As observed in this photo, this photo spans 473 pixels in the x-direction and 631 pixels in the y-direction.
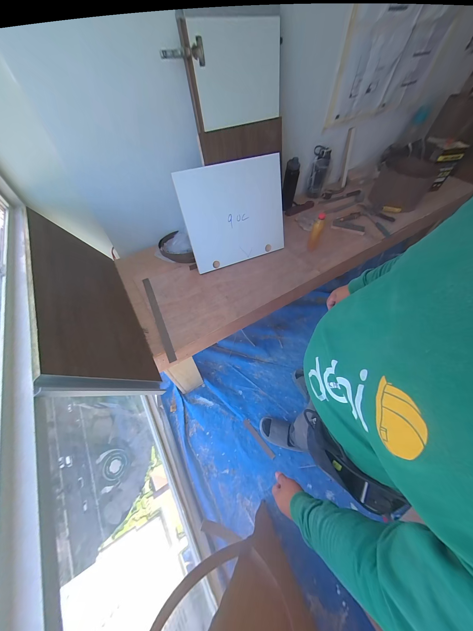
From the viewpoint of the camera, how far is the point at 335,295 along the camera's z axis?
64.9 cm

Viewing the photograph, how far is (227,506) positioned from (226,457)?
192 millimetres

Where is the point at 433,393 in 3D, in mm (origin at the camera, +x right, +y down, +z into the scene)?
(146, 58, 155)

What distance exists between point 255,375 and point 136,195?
1305 millimetres

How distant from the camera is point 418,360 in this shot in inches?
6.87

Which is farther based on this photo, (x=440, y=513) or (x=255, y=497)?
(x=255, y=497)

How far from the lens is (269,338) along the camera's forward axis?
1.509 metres

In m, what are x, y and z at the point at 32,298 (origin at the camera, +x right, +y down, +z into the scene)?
(-0.491, -0.040, 0.501)

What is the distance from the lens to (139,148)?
974 millimetres

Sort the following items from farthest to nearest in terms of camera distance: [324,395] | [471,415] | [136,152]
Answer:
[136,152], [324,395], [471,415]

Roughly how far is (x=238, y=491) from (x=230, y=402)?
1.365 feet

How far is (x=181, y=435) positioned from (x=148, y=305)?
0.768 m

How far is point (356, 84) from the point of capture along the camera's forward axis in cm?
105.6

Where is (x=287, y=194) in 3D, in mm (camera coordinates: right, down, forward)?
(293, -696, 1202)

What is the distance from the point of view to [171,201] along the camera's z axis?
125.5cm

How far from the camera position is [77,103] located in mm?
898

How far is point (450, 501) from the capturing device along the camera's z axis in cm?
13.6

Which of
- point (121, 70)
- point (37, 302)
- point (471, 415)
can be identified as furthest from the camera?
point (121, 70)

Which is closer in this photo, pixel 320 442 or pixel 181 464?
pixel 320 442

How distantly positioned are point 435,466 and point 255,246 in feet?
3.374

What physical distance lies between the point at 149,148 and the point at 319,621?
2104 millimetres

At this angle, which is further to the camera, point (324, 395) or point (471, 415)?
point (324, 395)

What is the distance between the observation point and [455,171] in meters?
1.659
